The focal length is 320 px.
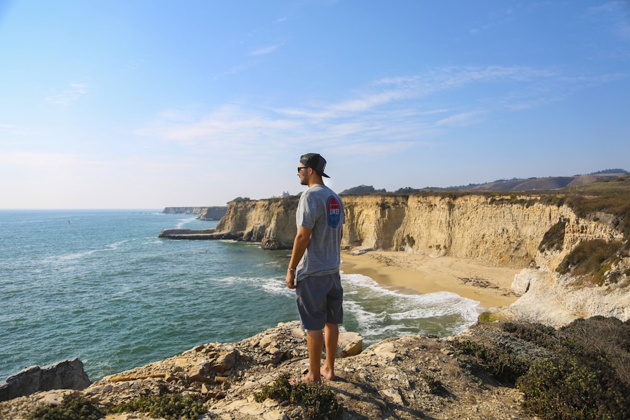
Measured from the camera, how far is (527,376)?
4.68m

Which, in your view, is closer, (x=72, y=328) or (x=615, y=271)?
(x=615, y=271)

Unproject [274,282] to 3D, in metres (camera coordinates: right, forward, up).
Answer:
(-3.30, 26.20, -5.97)

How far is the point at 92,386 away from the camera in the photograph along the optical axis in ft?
16.5

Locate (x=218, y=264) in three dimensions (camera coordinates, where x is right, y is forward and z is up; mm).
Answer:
(-10732, 35531, -6052)

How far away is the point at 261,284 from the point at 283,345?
65.5 feet

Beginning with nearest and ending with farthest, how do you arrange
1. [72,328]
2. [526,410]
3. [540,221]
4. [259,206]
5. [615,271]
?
[526,410]
[615,271]
[72,328]
[540,221]
[259,206]

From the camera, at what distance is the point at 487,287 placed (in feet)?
70.6

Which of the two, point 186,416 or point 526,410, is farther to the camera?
point 526,410

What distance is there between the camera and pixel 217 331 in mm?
15555

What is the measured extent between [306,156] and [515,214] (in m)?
28.9

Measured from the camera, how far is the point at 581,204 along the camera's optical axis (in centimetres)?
1894

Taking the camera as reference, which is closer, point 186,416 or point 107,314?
point 186,416

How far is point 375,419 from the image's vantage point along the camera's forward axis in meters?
3.43

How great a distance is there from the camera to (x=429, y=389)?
4449 millimetres

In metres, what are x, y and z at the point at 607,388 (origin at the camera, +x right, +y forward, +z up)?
(3.87, 4.20, -2.36)

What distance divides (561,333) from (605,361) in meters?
2.32

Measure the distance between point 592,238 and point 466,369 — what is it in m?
15.9

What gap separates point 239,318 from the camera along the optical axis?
1750 cm

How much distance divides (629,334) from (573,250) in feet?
35.4

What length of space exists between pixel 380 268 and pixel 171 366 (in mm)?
26039

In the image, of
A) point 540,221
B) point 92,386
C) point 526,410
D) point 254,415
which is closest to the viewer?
point 254,415

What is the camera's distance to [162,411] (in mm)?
3609
